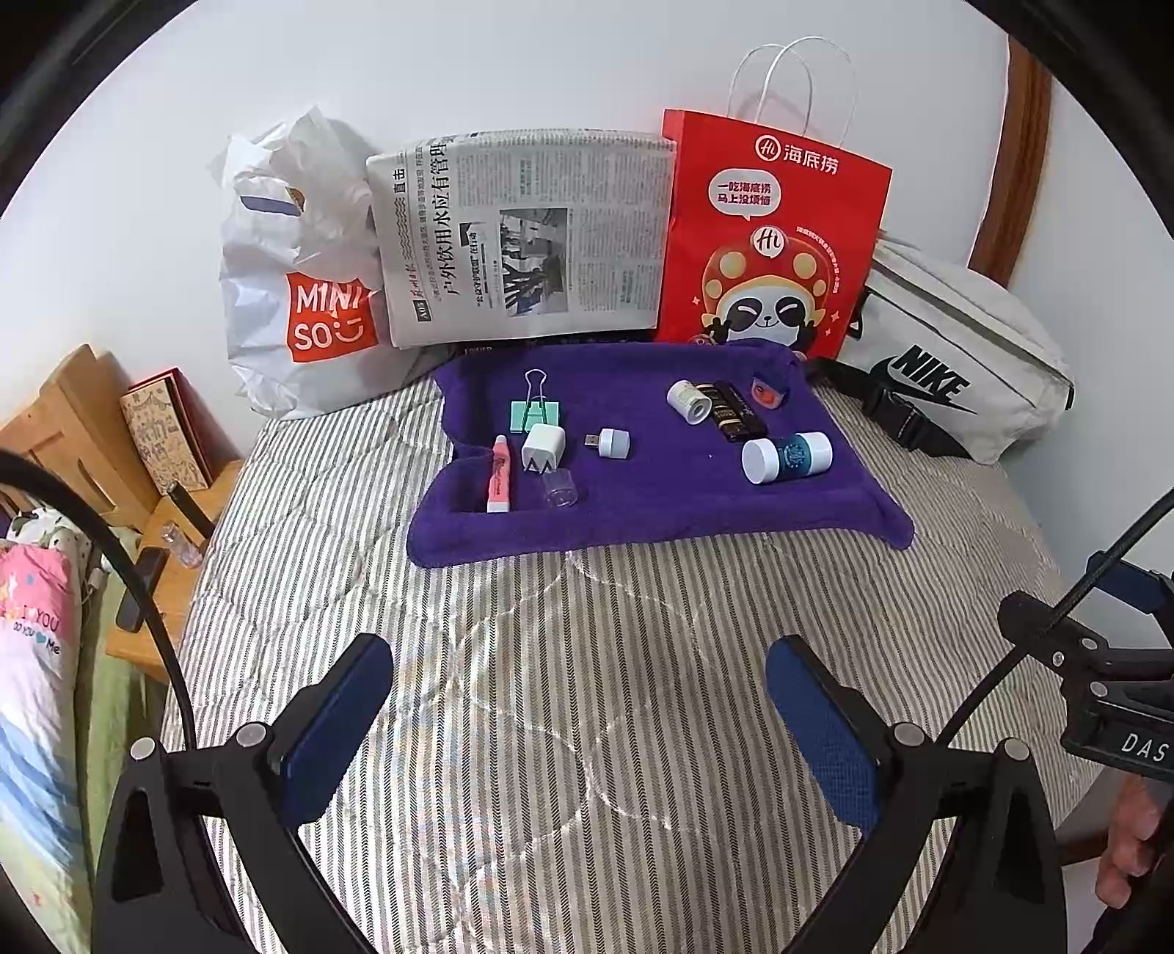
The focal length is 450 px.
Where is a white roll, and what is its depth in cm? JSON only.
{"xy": [688, 402], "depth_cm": 37.6}
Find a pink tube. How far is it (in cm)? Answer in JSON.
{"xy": [499, 483], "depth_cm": 32.9}
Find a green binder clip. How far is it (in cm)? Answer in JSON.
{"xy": [535, 410], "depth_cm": 37.6}
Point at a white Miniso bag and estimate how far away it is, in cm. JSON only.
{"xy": [301, 293], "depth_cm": 30.4}
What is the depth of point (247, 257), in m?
0.250
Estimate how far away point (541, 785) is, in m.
0.214
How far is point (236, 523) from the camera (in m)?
0.322
